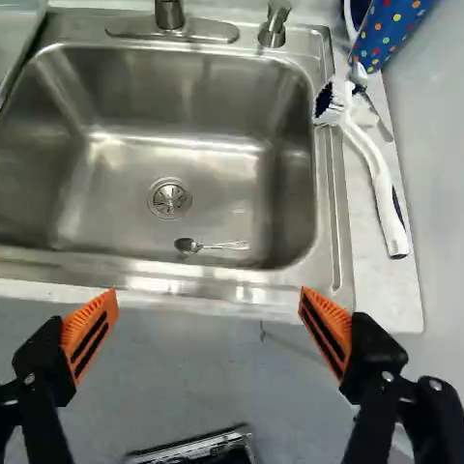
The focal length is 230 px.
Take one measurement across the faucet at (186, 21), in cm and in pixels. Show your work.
Actual span ≈ 20.3 cm
Edges: (125, 17), (234, 25)
Span in pixels = √((234 − 125)² + (25 − 17)²) = 109 px
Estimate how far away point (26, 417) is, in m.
0.089
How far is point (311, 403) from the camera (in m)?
1.023
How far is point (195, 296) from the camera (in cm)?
32.2
